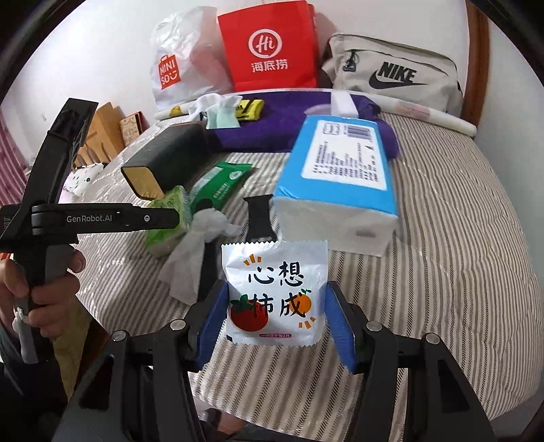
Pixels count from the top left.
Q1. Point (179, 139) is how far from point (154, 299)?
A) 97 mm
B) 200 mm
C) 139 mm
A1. B

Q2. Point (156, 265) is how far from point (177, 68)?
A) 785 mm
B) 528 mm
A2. B

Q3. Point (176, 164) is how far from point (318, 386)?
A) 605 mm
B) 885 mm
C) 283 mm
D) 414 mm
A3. C

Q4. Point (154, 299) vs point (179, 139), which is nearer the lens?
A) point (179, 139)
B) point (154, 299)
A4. B

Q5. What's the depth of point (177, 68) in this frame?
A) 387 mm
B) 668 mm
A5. A

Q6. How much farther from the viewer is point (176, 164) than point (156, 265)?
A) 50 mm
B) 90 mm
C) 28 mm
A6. A

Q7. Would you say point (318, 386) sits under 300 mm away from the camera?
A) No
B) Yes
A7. B

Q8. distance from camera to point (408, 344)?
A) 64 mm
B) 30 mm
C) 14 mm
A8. A

